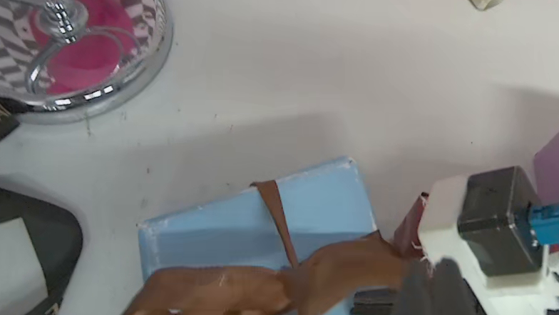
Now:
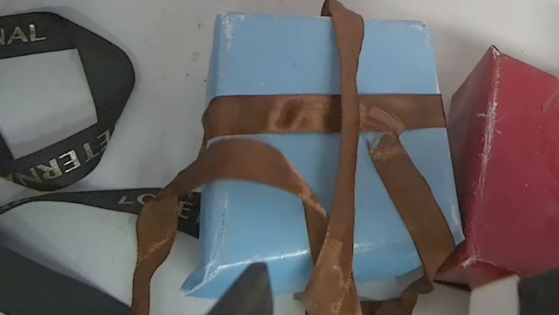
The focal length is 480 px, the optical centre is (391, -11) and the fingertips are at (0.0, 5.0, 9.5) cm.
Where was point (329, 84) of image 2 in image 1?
[264, 247]
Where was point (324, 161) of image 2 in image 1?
out of view
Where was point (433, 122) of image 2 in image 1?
[372, 270]
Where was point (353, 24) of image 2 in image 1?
[274, 197]
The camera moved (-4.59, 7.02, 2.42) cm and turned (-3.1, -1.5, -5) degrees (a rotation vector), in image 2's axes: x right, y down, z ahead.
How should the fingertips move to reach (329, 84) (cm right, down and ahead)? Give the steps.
In image 1: (264, 247)
Lens distortion: small, but non-square pixels can throw off triangulation
Depth by eye: about 28.4 cm
Right of the camera: about -3.7 cm
Down from the camera: about 5.3 cm
Offset = (right, down, depth) - fingertips = (-3.7, 5.3, 28.4) - (0.0, 5.0, 9.5) = (-3.7, 0.3, 18.9) cm
Is that point where the fingertips would close? no
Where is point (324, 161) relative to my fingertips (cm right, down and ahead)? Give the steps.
In image 1: out of view, so can't triangulate
Depth by eye: about 26.3 cm
Right of the camera: about -3.7 cm
Down from the camera: about 8.8 cm
Offset = (right, down, depth) - fingertips = (-3.7, 8.8, 26.3) - (0.0, 5.0, 9.5) = (-3.7, 3.8, 16.8) cm
Is that point where the fingertips would close? no
